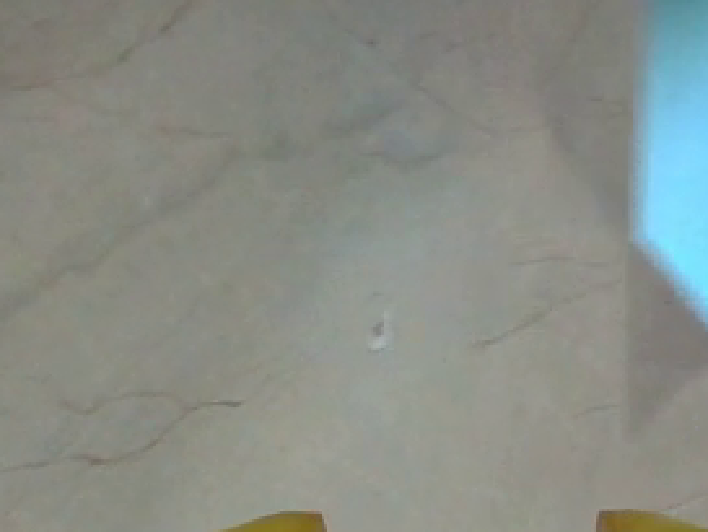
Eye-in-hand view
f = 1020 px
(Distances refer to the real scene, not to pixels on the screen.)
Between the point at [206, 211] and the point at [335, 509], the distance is 2.9 inches.
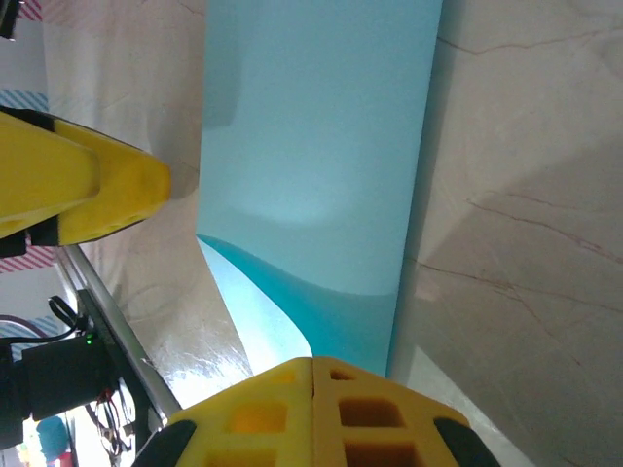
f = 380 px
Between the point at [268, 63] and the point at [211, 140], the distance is 1.9 inches.
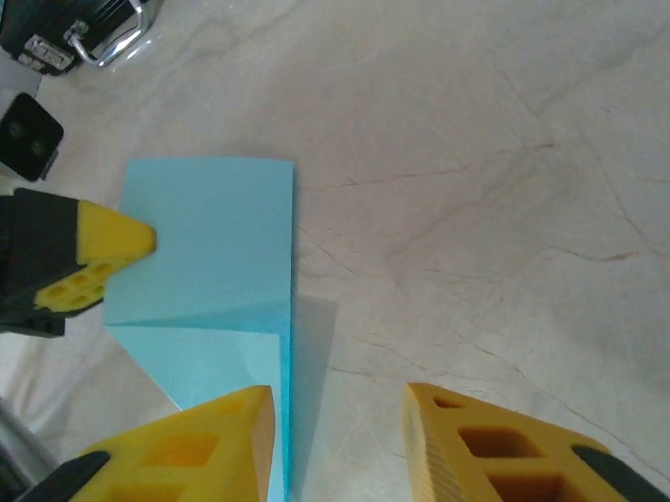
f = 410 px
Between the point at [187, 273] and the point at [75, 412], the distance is 7.9 inches.
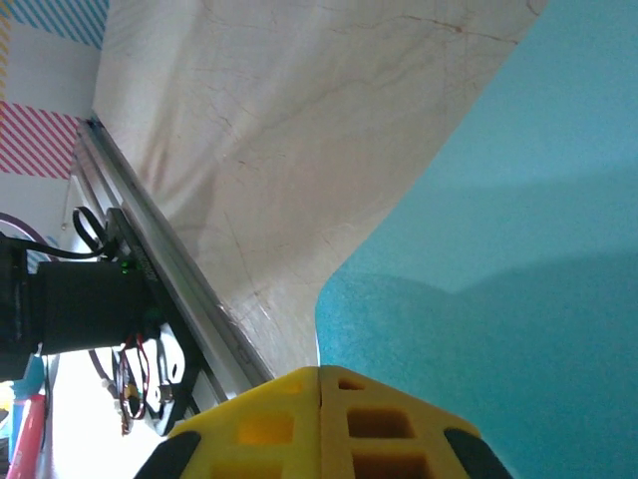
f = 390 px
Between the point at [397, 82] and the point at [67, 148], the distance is 20.1 inches.
